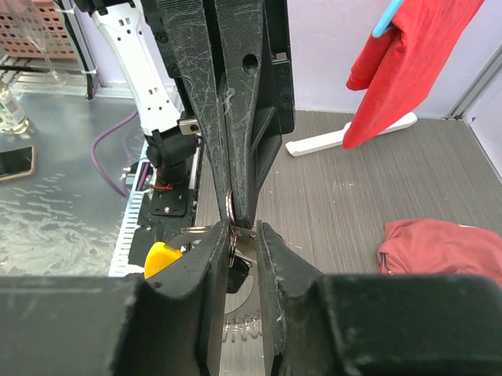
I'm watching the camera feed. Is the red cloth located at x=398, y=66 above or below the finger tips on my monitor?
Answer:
above
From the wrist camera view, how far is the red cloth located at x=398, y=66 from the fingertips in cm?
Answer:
37.9 centimetres
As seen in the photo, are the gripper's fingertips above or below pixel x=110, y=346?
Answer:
above
